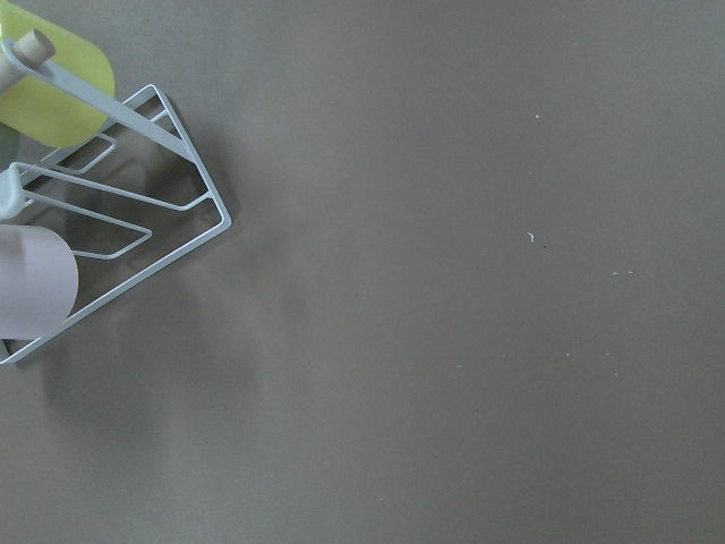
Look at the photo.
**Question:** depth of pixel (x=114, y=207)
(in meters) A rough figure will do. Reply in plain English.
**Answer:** The camera is separated from pixel (x=114, y=207) by 0.43 meters.

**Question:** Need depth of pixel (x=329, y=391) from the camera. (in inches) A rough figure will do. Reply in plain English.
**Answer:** Pixel (x=329, y=391) has a depth from the camera of 15 inches.

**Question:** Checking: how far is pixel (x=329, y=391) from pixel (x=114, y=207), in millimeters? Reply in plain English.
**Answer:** Straight-line distance, pixel (x=329, y=391) to pixel (x=114, y=207): 232 millimeters.

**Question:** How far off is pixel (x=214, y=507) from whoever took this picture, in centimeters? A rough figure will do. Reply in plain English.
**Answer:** In camera coordinates, pixel (x=214, y=507) has a depth of 40 centimeters.

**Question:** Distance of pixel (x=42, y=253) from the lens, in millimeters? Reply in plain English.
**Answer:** The range from the camera to pixel (x=42, y=253) is 320 millimeters.

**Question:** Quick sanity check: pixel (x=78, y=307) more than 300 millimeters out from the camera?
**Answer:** yes

